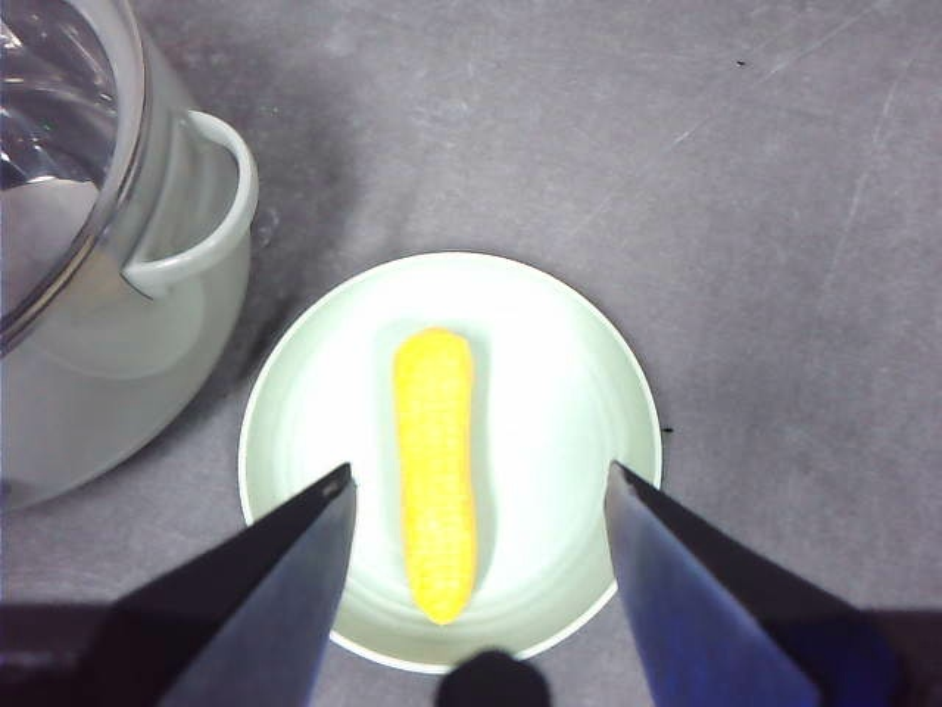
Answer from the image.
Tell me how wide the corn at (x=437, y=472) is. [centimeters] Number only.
3.2
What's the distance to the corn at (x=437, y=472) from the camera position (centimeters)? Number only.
29.9
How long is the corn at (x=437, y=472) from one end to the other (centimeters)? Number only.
13.5
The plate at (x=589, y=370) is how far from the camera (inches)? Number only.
13.6
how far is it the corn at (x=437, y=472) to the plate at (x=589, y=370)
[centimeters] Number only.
9.9
